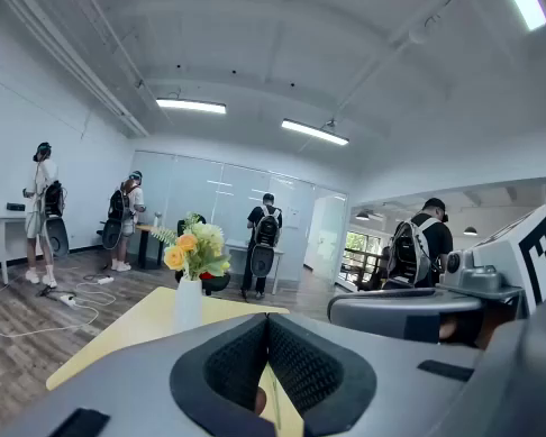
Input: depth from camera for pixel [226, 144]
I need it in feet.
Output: about 12.9 ft
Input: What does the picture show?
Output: A gripper's view of a white-walled room where several people wearing backpack-like gear stand near tables, with a vase of flowers on a yellow table in front.
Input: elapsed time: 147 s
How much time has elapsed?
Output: 147 seconds
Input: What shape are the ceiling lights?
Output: They are long, narrow rectangles.
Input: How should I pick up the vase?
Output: Grip it gently around its body and keep it upright so the flowers don't spill out.
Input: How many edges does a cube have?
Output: 12 edges
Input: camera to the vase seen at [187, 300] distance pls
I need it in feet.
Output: about 1.1 ft
